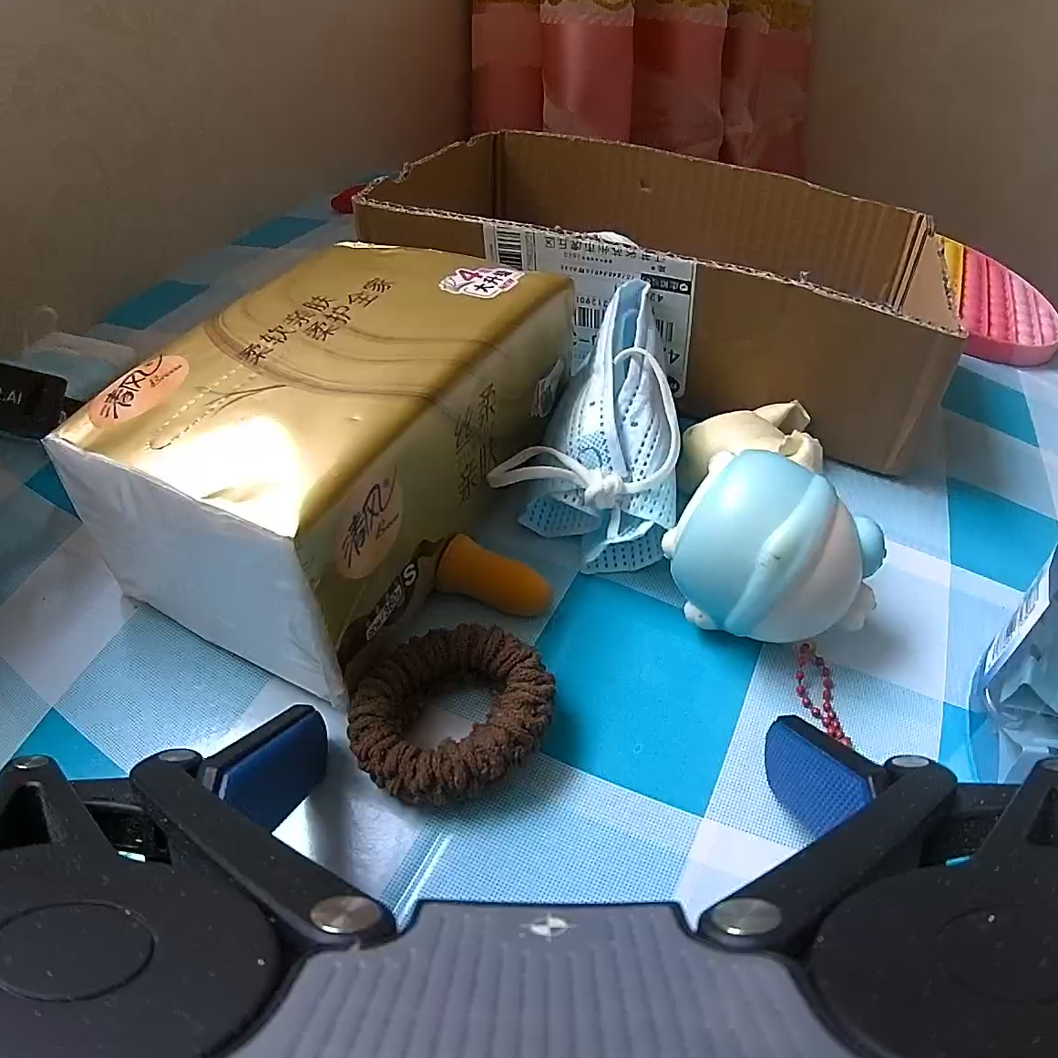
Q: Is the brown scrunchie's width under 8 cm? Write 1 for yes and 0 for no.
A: 1
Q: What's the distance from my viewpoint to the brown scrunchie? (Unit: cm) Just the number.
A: 15.3
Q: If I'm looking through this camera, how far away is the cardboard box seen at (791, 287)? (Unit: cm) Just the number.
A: 18.9
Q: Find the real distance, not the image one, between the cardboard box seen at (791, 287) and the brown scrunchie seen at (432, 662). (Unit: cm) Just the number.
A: 15.2
